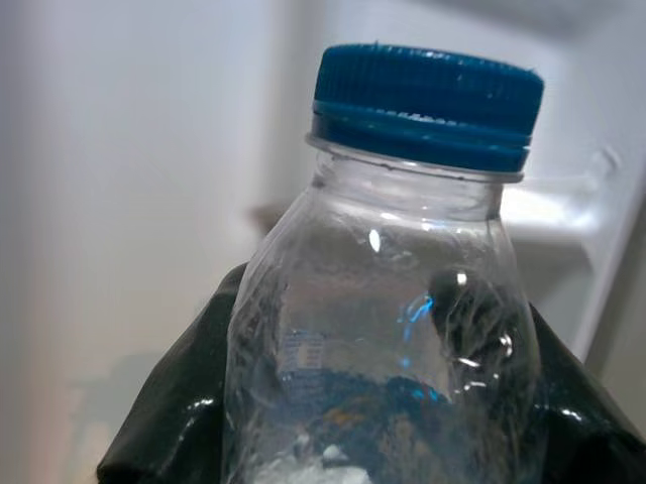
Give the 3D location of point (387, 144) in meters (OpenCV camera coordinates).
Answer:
(0.009, -0.014, 0.061)

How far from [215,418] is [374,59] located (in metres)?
0.057

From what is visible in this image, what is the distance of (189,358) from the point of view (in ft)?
0.208

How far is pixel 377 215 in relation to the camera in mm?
67

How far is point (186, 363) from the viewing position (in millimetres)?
63

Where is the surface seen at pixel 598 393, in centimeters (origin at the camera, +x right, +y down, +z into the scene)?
(4.1, 2.3, 6.2)

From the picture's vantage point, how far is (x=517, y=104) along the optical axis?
6.0 centimetres

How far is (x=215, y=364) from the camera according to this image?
63 millimetres

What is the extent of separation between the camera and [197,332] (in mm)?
67

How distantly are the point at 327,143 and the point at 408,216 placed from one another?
0.017 metres

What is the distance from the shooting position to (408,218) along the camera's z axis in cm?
6.7

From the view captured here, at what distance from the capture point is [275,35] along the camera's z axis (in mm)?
213

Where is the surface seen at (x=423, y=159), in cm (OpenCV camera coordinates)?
(1.4, -1.2, 6.1)

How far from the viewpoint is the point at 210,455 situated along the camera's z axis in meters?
0.060

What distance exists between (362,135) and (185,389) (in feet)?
0.149

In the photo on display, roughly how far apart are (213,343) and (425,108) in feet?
0.157
